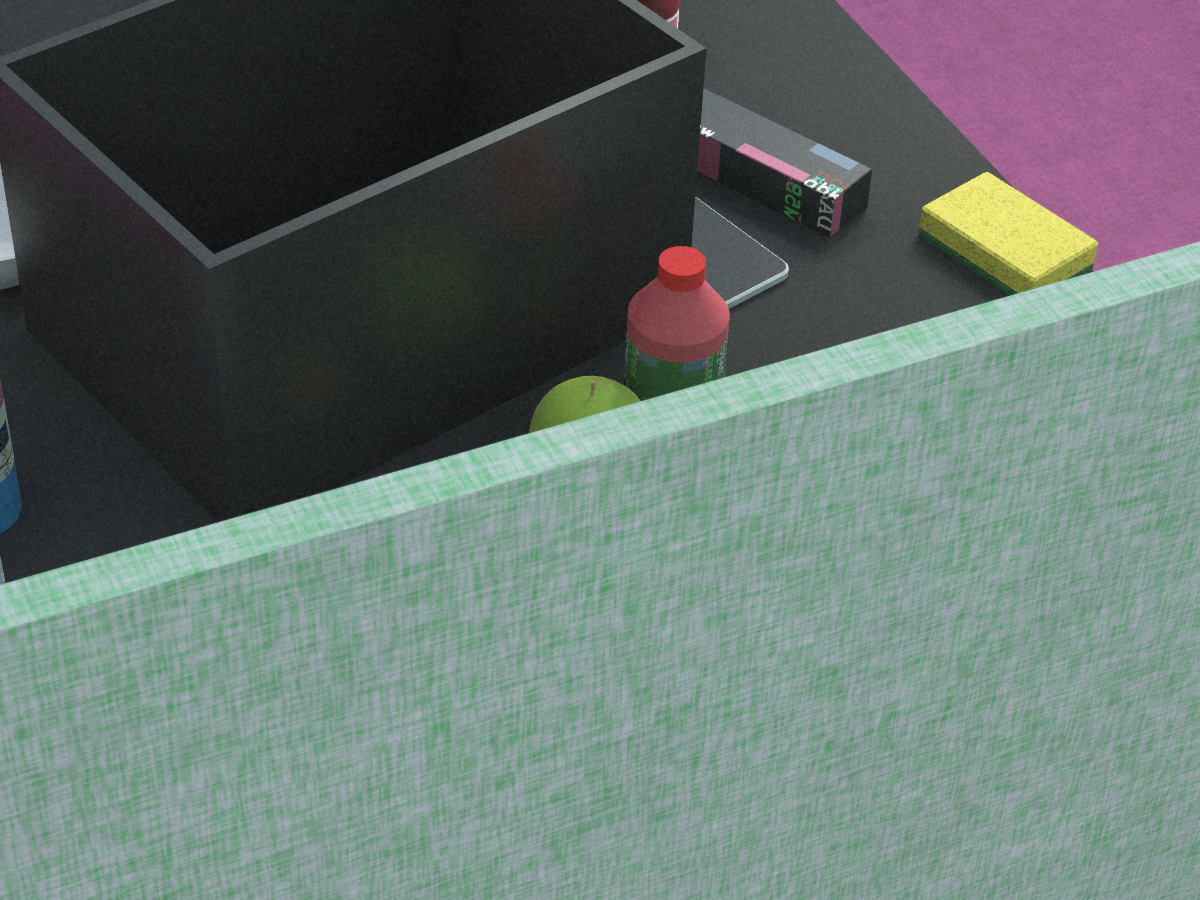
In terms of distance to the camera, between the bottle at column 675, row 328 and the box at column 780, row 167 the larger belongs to the box.
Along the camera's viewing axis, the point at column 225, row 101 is 5.6 ft out.
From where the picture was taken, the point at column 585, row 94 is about 5.1 ft away.
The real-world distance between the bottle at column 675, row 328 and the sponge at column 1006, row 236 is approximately 1.1 ft.
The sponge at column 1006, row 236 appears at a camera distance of 5.9 ft.
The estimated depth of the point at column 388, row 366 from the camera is 5.2 ft.
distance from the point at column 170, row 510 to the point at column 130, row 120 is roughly 0.9 ft
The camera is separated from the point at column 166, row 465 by 5.3 ft.
